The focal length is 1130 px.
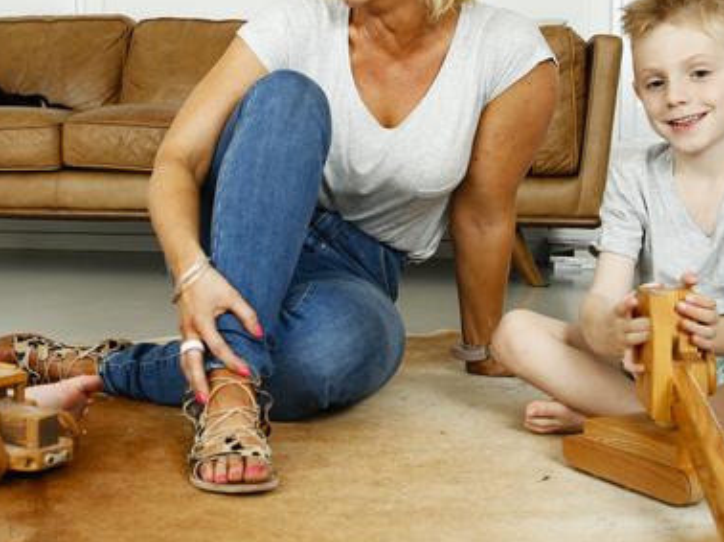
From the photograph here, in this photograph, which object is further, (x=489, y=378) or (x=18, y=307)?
(x=18, y=307)

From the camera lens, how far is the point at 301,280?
5.09 ft

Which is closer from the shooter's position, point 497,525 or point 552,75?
point 497,525

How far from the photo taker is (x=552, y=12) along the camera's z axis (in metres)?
3.89

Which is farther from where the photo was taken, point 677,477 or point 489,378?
point 489,378

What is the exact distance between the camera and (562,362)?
146 centimetres

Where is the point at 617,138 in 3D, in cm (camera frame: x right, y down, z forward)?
(87, -45, 389)

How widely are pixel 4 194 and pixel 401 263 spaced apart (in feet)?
5.75

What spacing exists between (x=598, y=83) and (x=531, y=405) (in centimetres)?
184

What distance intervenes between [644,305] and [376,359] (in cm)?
47

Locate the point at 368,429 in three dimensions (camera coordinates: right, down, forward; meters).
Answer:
(0.01, 0.21, 1.50)

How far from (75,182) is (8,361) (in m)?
1.52

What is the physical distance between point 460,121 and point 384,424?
1.42ft

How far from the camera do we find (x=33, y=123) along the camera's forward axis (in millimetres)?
3080

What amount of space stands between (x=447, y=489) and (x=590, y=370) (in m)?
0.30

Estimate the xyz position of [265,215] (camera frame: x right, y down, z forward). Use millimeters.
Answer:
(-115, -66, 1330)

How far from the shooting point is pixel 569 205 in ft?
10.3

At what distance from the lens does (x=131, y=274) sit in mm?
3307

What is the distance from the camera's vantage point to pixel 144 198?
3046 mm

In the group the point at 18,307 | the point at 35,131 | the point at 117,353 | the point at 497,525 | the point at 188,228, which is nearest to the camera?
the point at 497,525

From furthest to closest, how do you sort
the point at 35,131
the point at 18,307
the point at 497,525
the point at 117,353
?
the point at 35,131, the point at 18,307, the point at 117,353, the point at 497,525

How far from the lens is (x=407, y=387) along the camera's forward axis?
69.6 inches

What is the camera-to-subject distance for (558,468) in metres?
1.35
